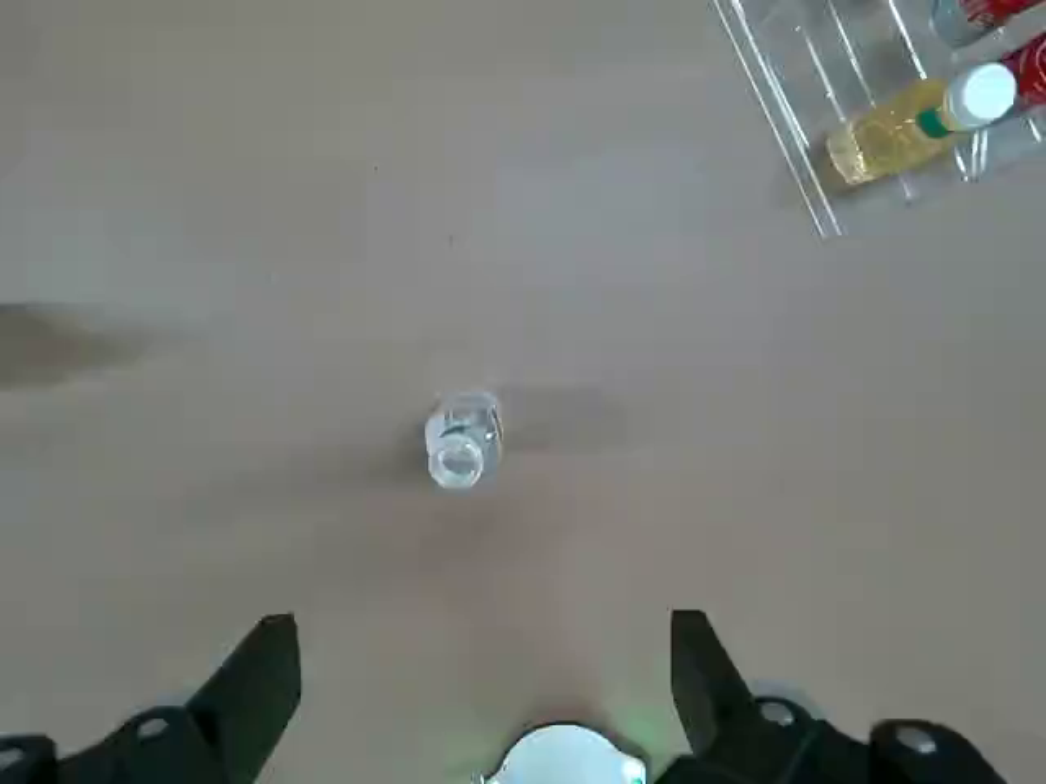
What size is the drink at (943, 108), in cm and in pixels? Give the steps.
True size ≈ 16.1 cm
Endpoints: (837, 172), (1008, 70)
Size in pixels = sqrt((1008 - 837)^2 + (172 - 70)^2) = 199 px
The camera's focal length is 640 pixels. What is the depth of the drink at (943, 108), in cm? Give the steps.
Distance = focal length * true size / size in pixels = 640 * 16.1 / 199 = 51.8 cm
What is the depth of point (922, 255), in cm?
63.6
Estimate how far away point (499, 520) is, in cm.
68.2
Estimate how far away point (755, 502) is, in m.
0.677
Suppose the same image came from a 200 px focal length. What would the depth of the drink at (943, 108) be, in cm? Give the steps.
Distance = focal length * true size / size in pixels = 200 * 16.1 / 199 = 16.2 cm
